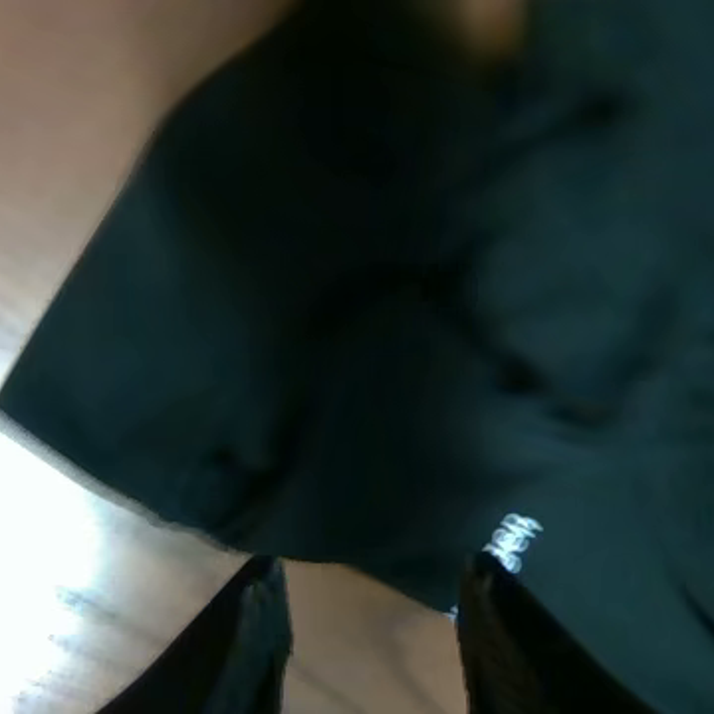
In this picture, the black fabric located at (560, 290) is left of the gripper or right?
a) right b) left
Answer:
a
Tell me the distance from the viewpoint to the black fabric located at (560, 290).
a) 263 mm b) 472 mm c) 82 mm d) 147 mm
Answer:
a
